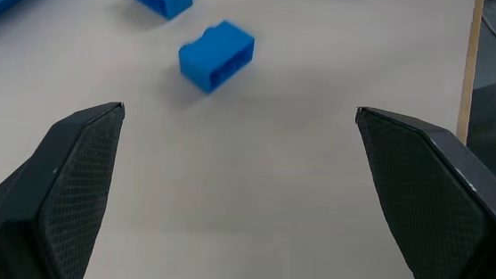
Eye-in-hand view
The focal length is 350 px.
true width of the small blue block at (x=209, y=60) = 2.4 cm
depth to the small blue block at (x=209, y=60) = 16.0 cm
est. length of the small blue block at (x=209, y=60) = 3.5 cm
